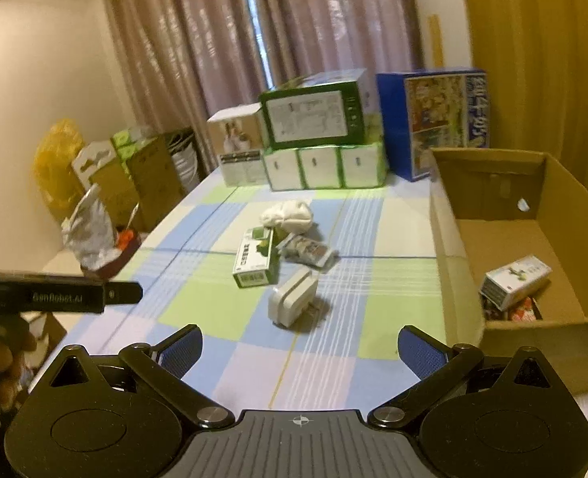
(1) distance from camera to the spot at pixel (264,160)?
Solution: Estimated at 63.5cm.
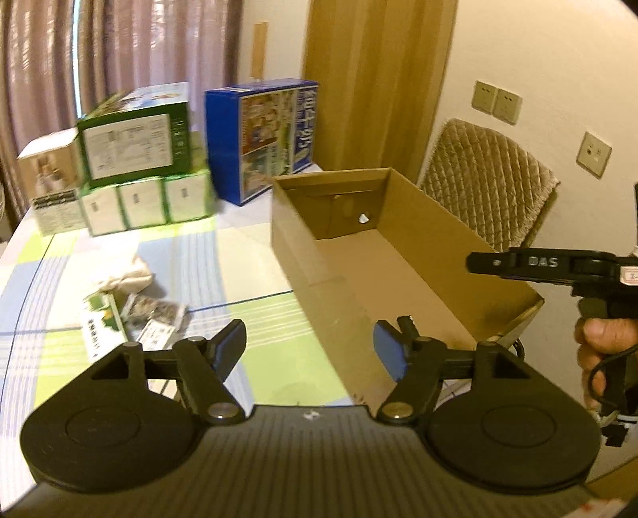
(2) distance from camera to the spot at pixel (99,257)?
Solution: Estimated at 41.9cm.
